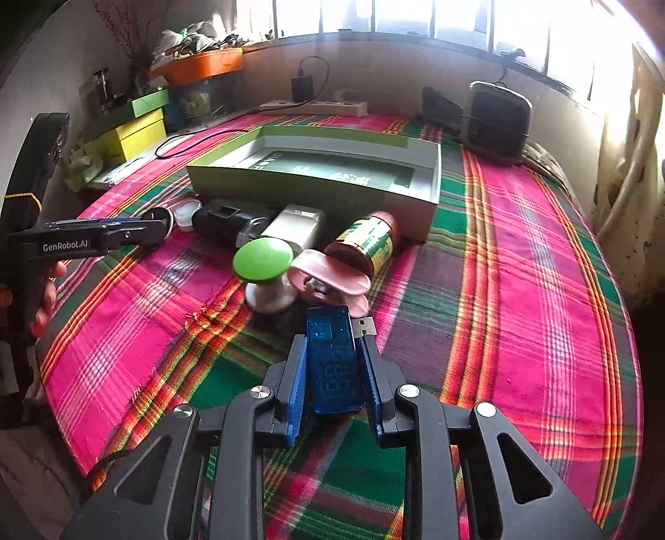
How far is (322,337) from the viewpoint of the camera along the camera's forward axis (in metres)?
0.114

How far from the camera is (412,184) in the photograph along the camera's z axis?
9.55 inches

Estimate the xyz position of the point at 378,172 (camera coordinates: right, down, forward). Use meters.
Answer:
(0.051, -0.116, 0.259)

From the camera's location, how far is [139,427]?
9.2 centimetres

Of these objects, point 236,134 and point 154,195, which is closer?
point 154,195

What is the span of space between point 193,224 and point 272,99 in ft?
2.056

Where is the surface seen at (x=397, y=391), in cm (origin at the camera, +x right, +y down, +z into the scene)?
(2.1, 3.6, 7.4)

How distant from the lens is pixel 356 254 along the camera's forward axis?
0.137m

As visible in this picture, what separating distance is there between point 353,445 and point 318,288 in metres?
0.081

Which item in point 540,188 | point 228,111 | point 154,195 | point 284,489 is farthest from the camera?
point 228,111

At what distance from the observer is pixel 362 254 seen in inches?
5.33

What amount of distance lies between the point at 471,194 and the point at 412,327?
0.193 m

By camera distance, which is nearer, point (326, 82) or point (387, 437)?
point (387, 437)

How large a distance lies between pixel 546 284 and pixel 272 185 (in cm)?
24.2

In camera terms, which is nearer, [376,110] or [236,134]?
[236,134]

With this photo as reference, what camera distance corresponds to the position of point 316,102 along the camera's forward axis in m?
0.491

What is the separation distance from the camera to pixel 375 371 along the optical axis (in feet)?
0.269

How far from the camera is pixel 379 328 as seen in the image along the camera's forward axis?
137mm

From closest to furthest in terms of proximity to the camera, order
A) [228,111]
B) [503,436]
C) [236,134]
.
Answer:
[503,436]
[236,134]
[228,111]

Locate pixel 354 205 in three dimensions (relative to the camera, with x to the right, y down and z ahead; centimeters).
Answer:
(1.7, -5.4, 18.4)

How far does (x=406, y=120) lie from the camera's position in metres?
0.467

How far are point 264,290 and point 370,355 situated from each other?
0.254 feet

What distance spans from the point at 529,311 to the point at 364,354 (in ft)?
0.440
